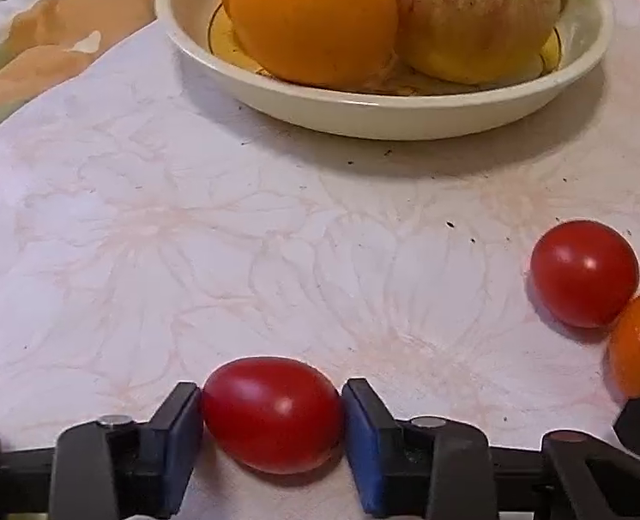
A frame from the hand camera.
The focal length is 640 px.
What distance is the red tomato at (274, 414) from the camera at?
About 13.6 cm.

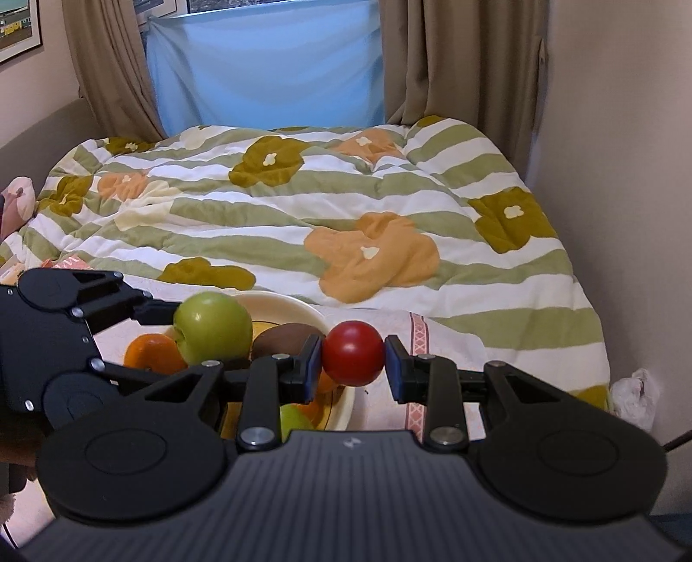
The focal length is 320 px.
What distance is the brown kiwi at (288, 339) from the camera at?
About 26.2 cm.

